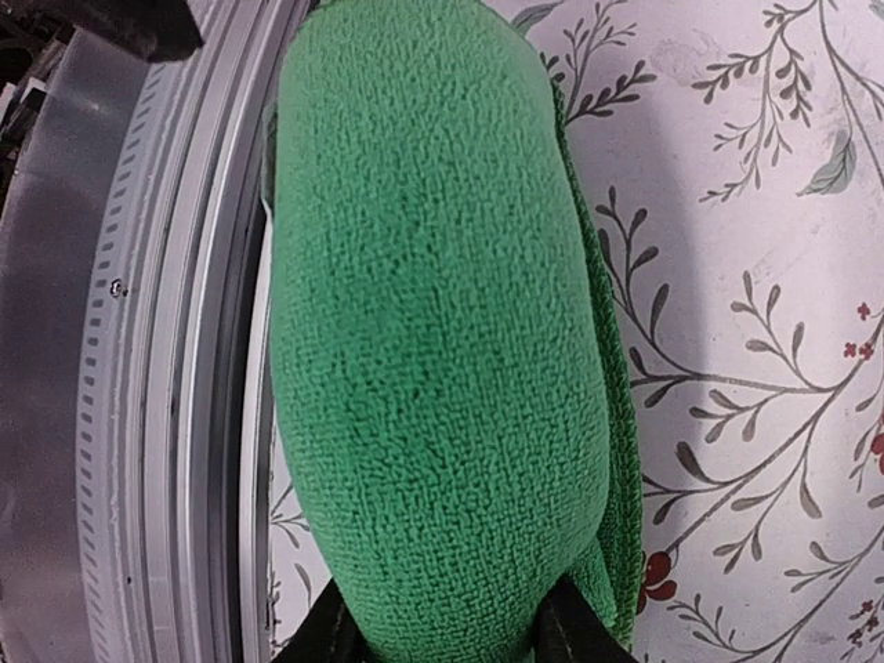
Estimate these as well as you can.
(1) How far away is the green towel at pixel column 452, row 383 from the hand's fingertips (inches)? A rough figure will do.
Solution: 2
